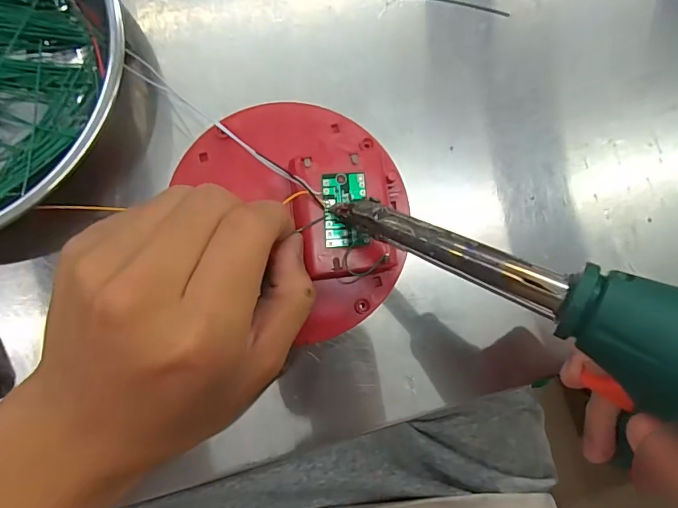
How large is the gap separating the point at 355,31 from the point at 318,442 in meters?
0.27

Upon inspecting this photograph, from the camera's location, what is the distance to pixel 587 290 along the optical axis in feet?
0.44

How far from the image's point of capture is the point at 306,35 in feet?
0.80

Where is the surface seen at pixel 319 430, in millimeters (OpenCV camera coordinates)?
(-14, 127, 313)

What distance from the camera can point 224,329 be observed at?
0.14 meters

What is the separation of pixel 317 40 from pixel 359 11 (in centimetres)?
3.1

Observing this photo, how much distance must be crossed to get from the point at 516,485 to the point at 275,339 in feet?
0.87

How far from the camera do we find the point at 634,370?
13.1cm

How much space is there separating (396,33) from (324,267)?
0.14 meters

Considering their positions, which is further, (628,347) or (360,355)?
(360,355)

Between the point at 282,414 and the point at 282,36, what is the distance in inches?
9.62

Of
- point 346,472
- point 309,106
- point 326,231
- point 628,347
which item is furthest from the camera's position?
point 346,472

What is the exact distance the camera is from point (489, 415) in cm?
34.3

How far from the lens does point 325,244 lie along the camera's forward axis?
0.683 ft

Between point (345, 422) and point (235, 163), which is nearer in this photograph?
point (235, 163)

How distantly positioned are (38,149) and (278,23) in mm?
139

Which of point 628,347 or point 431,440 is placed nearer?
point 628,347

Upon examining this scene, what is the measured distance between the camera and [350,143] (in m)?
0.23

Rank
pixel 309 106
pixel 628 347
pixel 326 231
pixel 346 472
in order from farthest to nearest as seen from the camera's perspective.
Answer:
1. pixel 346 472
2. pixel 309 106
3. pixel 326 231
4. pixel 628 347

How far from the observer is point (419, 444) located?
0.33 meters

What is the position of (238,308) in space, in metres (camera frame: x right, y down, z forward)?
(-0.033, 0.018, 0.144)

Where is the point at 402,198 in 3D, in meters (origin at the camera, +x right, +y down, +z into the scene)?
(0.034, -0.029, 0.231)

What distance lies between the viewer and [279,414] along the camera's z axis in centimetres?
31.0
